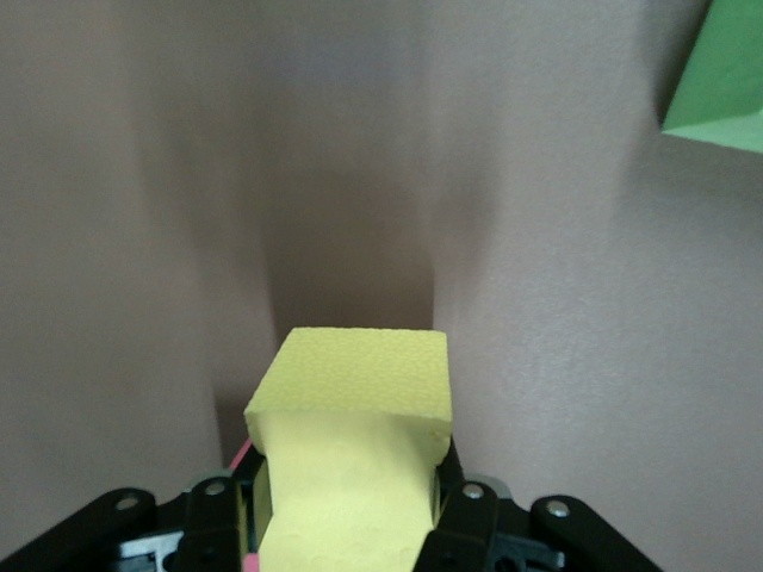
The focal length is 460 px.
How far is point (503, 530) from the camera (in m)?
0.107
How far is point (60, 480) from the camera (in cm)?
26.1
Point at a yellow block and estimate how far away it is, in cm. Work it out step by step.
Position in the image: (348, 414)
Edge pixels: (259, 449), (446, 449)
Size in the image = 446 - 259 = 187 px
Physical size: about 5.4 cm
Depth = focal length * physical size / size in the image = 460 * 5.4 / 187 = 13.3 cm
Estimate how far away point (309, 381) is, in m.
0.140
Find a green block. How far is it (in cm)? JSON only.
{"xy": [717, 107], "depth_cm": 12.7}
